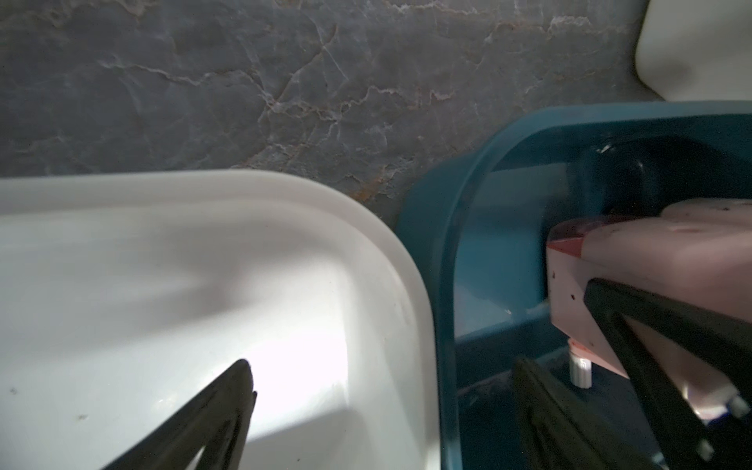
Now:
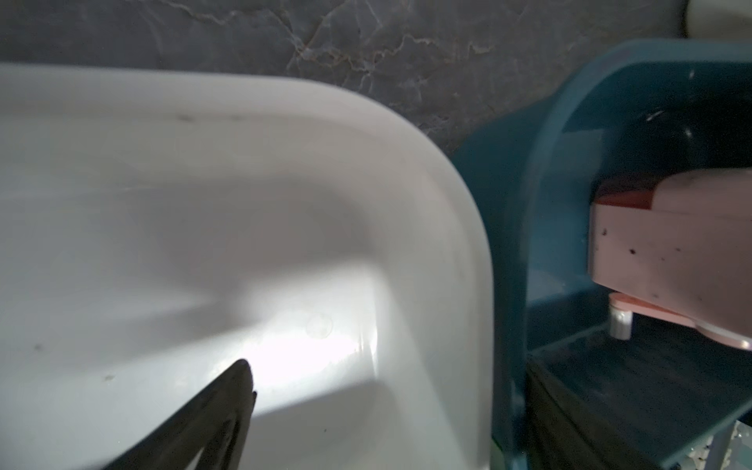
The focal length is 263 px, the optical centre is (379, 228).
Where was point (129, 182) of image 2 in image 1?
[106, 231]
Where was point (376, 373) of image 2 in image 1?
[348, 402]
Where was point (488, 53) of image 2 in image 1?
[449, 99]
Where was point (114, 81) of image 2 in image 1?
[82, 185]
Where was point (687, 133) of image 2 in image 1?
[639, 164]
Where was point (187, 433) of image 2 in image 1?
on the gripper
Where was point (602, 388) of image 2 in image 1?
hidden
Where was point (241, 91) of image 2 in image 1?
[195, 184]
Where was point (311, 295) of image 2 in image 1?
[283, 328]
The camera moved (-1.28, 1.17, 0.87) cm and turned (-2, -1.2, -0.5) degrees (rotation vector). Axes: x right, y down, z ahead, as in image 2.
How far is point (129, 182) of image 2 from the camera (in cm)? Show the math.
Match in image 1: (106, 231)
Lens distortion: small
Corrected for the turn = (106, 231) rotated by (2, 1.2, 0.5) degrees = (117, 220)
Disparity in y = 220 - 182 = 38 px
Pixels from centre = 220 - 228 = -8 px
Depth = (focal length · move down - pixels from centre · move ahead) / disparity = (263 · 1.17 - (-8) · 0.87) / 38 = (307.71 - (-6.96)) / 38 = 314.67 / 38 = 8.3 cm
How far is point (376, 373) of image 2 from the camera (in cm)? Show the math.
Match in image 1: (348, 402)
Lens distortion: small, but non-square pixels can throw off triangulation
Depth ≈ 13.5 cm
